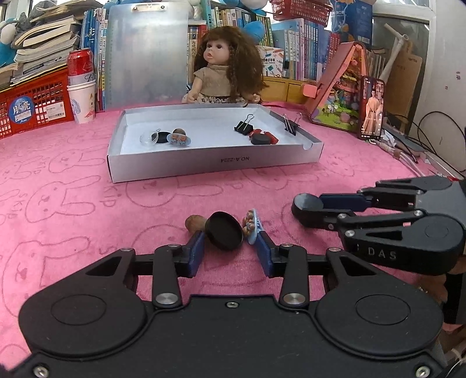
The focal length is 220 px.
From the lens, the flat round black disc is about 16.5 cm away.
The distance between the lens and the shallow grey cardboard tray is 26.3 cm.
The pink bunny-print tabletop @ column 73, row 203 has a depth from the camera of 19.2 cm.
